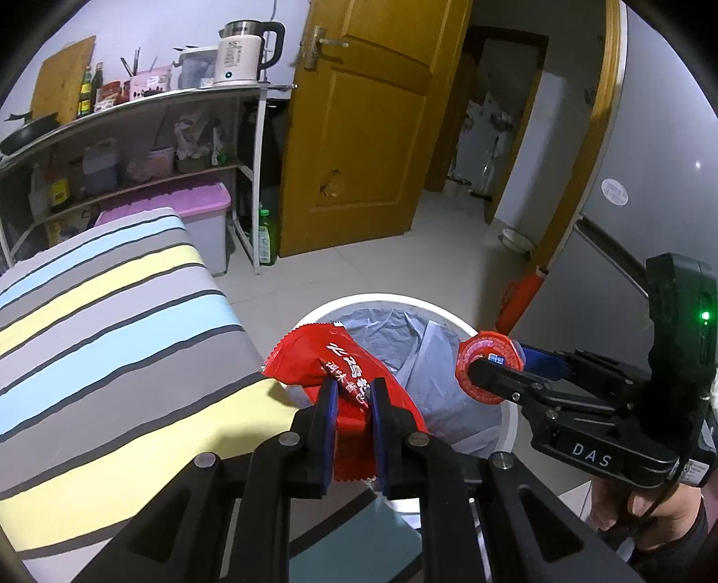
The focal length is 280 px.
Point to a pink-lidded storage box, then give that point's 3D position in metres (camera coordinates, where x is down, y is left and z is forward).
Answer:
(197, 215), at (-0.325, 0.526, 0.765)

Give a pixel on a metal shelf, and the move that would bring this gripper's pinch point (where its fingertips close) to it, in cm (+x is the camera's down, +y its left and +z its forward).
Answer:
[251, 179], offset (-49.4, 35.5, 68.5)

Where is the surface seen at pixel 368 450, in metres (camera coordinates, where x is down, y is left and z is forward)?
(0.058, -0.005, 0.108)

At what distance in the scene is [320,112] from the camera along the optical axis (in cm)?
80.3

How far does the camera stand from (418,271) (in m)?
1.32

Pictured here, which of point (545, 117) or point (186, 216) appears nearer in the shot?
point (186, 216)

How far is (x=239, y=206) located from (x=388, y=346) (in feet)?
3.65

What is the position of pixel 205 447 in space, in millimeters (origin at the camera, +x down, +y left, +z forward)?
(78, 87, 129)

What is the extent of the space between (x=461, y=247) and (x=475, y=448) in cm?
163.3

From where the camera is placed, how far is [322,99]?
0.77m

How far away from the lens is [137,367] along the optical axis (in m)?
0.15

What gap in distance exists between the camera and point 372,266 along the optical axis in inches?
49.88

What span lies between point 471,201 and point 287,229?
244.0 centimetres

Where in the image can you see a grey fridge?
[650,157]

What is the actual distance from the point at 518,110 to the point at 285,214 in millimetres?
3292

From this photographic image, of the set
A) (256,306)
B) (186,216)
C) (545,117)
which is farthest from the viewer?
(545,117)

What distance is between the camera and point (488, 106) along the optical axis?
7.338 ft

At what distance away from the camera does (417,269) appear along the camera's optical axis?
133.4 cm

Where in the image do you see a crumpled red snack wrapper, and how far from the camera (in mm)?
(323, 354), 125 mm

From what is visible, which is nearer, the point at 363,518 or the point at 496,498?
the point at 496,498

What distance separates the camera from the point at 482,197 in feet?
9.66

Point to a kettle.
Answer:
[242, 54]

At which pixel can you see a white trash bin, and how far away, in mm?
(382,298), 329 mm
